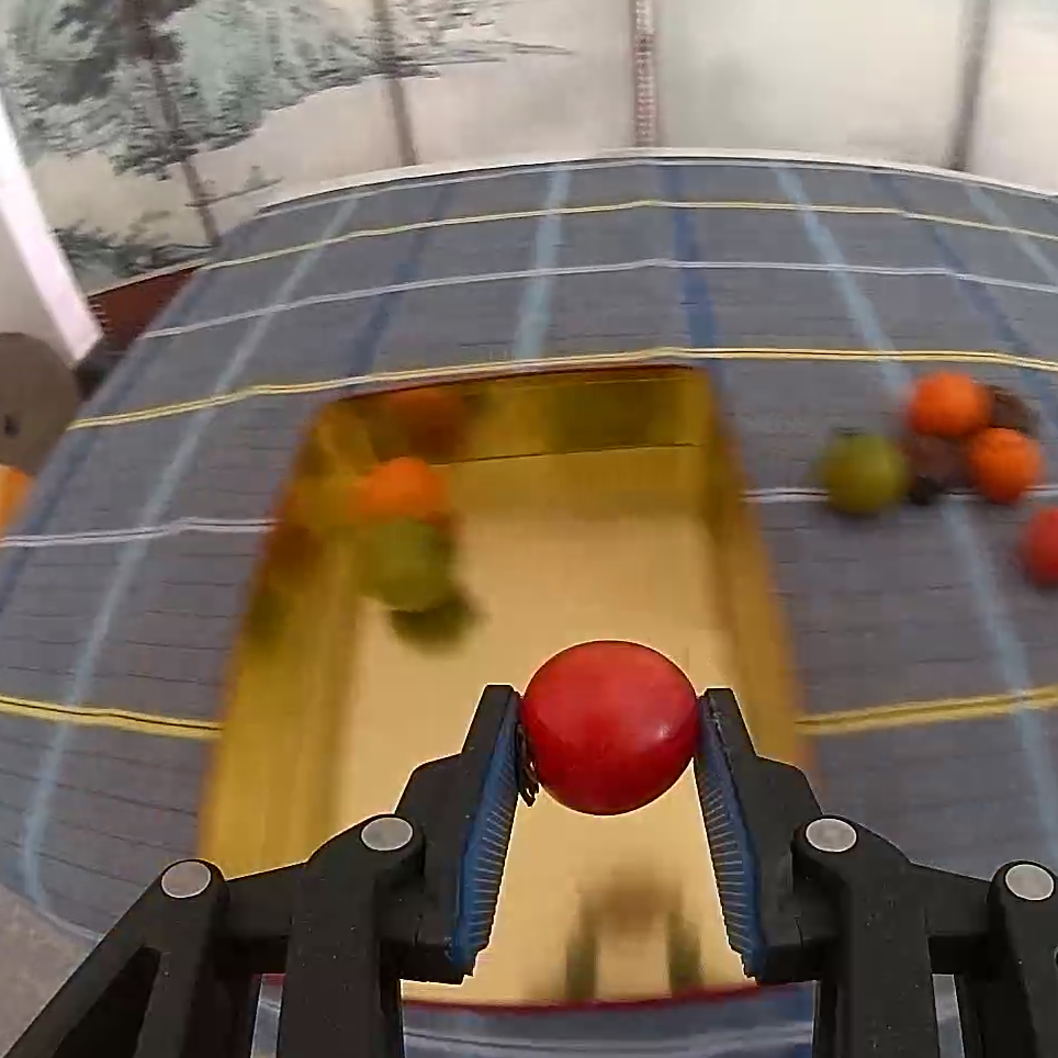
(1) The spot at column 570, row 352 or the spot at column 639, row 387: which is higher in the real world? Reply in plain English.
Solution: The one that's higher is the spot at column 639, row 387.
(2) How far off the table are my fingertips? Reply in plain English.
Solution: To bring its tips level with the table, the hand must descend 9.7 cm.
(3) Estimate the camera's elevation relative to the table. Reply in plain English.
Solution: The lens's height over the table is 21.9 cm.
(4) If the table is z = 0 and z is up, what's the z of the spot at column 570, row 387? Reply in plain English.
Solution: Relative to the table, the height of the spot at column 570, row 387 is 4.1 cm.
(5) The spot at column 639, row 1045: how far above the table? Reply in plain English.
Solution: Measured up from the table, the spot at column 639, row 1045 is at 0.0 cm.
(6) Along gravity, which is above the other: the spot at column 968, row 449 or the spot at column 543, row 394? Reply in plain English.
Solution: Of the spot at column 968, row 449 and the spot at column 543, row 394, the spot at column 543, row 394 is higher.
